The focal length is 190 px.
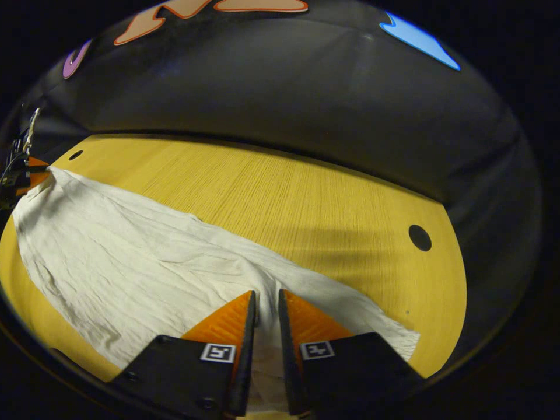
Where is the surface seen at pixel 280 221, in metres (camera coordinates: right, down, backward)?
(0.001, 0.015, -0.220)

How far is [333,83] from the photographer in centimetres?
18.3

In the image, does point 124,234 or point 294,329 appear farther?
point 124,234

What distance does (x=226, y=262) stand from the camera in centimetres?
16.0

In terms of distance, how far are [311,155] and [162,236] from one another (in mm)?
259

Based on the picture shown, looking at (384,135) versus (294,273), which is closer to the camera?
(294,273)

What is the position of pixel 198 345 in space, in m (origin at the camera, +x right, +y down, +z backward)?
(-0.034, 0.068, -0.056)

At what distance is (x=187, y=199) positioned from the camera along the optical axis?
223 millimetres

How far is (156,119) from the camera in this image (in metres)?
0.269

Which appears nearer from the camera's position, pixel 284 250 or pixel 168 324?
pixel 168 324

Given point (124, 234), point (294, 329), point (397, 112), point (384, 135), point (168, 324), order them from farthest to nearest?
point (384, 135)
point (397, 112)
point (124, 234)
point (168, 324)
point (294, 329)

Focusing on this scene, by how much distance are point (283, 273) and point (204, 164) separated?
8.97 inches

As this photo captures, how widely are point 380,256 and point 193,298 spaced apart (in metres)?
0.214

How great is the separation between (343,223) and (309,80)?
0.220 meters

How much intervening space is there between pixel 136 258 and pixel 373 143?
34.9 cm

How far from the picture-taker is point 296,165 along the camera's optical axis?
0.302m

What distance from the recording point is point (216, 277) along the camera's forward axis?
0.492ft

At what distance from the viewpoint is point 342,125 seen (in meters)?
0.232

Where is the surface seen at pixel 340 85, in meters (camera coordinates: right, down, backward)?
(0.083, -0.184, -0.182)

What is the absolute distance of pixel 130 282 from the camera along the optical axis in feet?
0.418

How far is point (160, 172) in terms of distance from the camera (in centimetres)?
25.2

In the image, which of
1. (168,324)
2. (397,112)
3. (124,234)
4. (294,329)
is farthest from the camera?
(397,112)

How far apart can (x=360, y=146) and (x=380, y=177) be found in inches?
3.23
